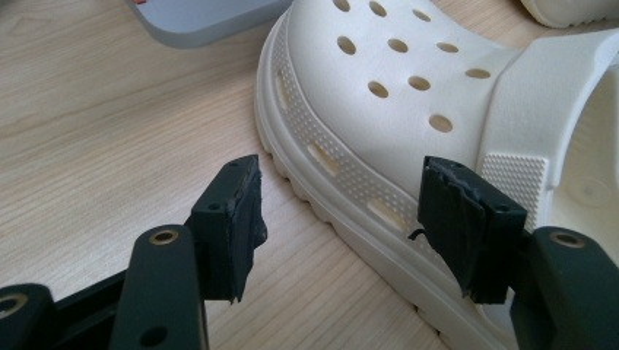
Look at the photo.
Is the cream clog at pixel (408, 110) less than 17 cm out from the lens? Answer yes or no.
yes

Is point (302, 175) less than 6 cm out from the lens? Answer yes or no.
no

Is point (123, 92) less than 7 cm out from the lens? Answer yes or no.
no

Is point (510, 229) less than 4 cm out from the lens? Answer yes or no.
no

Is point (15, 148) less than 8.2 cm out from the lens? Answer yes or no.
no

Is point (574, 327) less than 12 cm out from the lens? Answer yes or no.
yes

